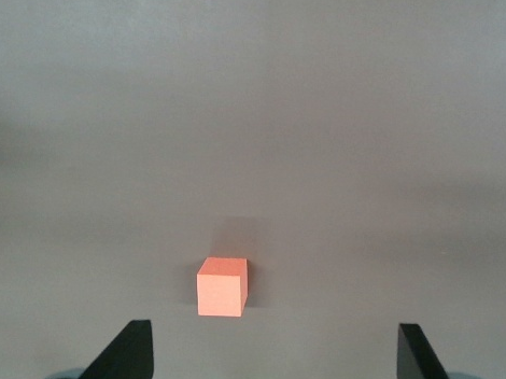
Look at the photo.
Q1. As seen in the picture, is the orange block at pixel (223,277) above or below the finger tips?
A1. Above.

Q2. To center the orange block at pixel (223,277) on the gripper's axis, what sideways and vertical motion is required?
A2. Left by 0.100 metres, down by 0.122 metres.

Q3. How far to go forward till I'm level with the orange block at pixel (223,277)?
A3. 0.400 metres.

